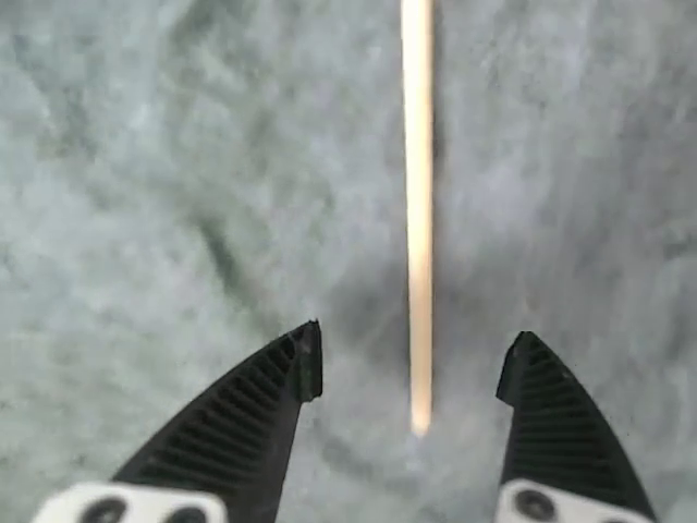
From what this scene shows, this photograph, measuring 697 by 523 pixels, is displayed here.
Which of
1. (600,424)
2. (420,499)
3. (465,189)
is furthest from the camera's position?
(420,499)

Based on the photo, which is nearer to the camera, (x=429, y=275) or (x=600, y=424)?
(x=600, y=424)

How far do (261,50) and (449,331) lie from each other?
0.268 ft

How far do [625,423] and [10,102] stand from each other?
17.7cm

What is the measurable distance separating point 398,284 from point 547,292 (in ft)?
0.13

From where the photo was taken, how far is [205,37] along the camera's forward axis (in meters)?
0.10

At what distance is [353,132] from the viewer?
0.11 m

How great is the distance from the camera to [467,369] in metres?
0.14

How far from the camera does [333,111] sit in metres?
0.11

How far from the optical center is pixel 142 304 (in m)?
0.12

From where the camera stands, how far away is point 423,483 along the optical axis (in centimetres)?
15.3

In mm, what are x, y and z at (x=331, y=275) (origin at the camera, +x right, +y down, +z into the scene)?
(-7, 3, 123)

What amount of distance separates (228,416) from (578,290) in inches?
3.52

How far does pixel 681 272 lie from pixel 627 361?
0.03m

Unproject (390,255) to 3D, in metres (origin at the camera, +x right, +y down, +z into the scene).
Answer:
(0.008, -0.002, 0.121)

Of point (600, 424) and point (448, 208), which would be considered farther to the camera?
point (448, 208)

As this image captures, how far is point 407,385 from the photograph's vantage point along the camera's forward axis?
5.44 inches

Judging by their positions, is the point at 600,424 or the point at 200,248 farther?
the point at 200,248

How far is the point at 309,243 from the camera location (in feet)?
0.39

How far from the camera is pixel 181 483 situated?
8.1 centimetres

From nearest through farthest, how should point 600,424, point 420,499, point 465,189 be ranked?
1. point 600,424
2. point 465,189
3. point 420,499

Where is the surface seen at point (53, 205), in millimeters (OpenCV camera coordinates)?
(-71, -13, 114)

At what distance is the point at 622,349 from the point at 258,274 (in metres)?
0.10
